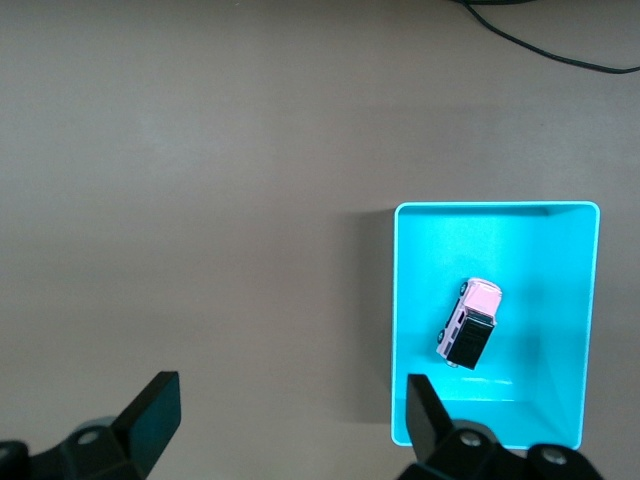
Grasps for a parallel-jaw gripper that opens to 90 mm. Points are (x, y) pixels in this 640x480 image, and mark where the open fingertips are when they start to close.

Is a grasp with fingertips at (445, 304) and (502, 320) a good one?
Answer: Yes

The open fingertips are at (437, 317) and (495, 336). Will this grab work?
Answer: Yes

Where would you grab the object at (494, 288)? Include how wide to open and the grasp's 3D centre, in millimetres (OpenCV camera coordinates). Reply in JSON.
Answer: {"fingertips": [[438, 321], [500, 324]], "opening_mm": 87, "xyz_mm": [211, 117, 554]}

